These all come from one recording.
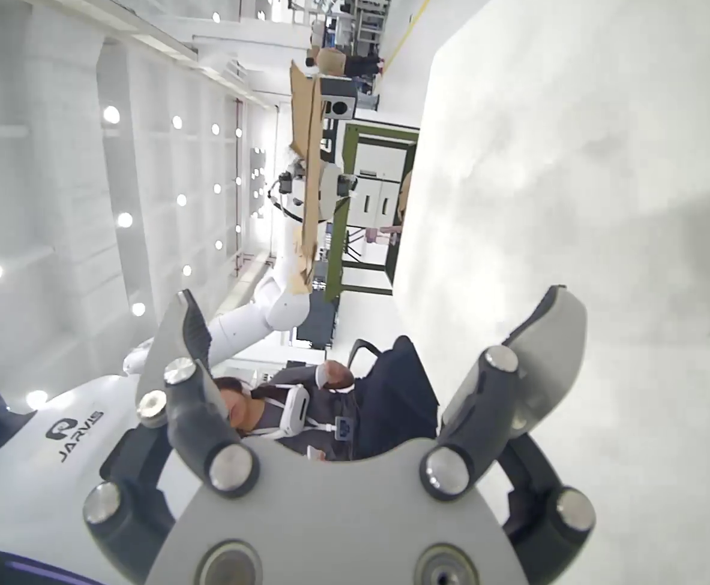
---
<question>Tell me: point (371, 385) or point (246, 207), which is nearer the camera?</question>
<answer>Point (371, 385)</answer>
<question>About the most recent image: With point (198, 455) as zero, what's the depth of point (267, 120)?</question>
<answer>634 centimetres</answer>
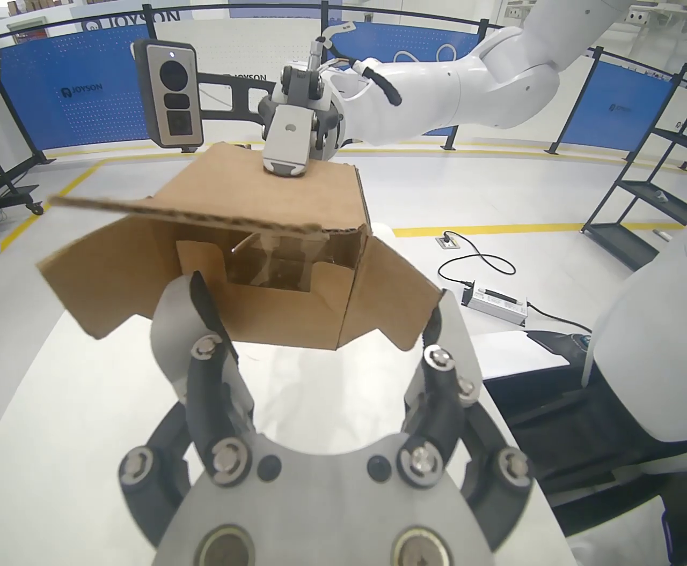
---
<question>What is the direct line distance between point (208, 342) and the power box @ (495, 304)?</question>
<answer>134 centimetres</answer>
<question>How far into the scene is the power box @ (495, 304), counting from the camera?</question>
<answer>115 centimetres</answer>
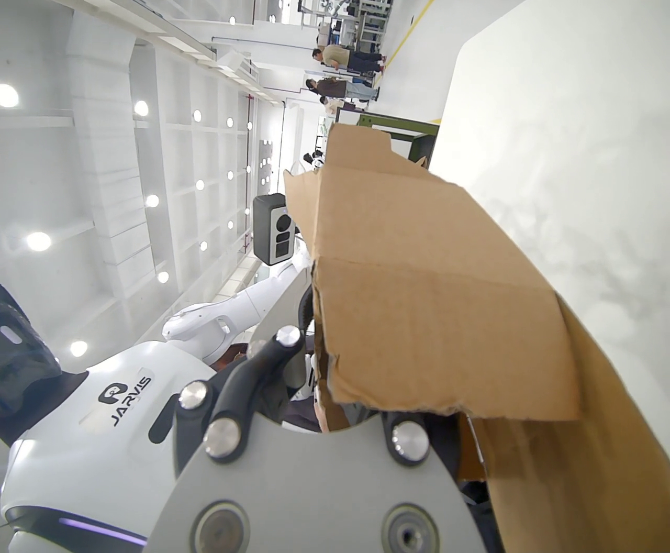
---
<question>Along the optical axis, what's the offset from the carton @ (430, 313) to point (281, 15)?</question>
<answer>515 centimetres</answer>
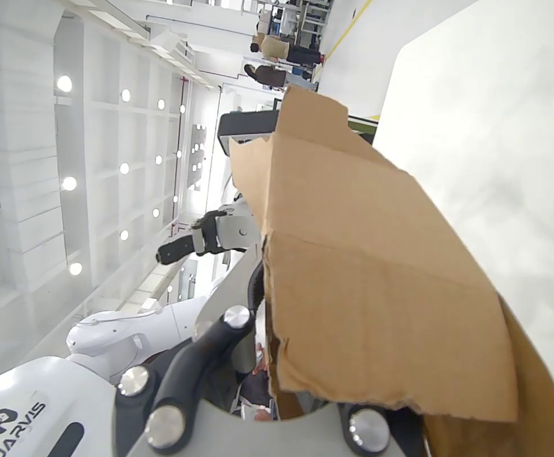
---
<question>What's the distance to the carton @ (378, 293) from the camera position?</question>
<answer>7 centimetres</answer>
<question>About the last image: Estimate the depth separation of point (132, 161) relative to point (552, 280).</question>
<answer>546 centimetres</answer>
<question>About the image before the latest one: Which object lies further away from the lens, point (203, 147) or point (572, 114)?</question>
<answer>Point (203, 147)</answer>
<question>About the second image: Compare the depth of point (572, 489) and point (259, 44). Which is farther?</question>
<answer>Point (259, 44)</answer>
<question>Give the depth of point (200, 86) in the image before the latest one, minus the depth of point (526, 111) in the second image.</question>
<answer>467 centimetres</answer>
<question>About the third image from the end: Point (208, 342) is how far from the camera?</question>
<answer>9 centimetres</answer>
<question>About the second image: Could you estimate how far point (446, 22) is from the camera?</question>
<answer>216 centimetres</answer>
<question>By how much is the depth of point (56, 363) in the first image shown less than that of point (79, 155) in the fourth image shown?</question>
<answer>93 centimetres</answer>
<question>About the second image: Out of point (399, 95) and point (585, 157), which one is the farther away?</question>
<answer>Point (585, 157)</answer>
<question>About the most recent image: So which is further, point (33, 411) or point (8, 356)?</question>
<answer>Point (8, 356)</answer>
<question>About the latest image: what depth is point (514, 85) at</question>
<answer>27 centimetres</answer>
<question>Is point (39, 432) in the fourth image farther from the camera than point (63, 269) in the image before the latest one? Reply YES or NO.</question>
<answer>NO</answer>
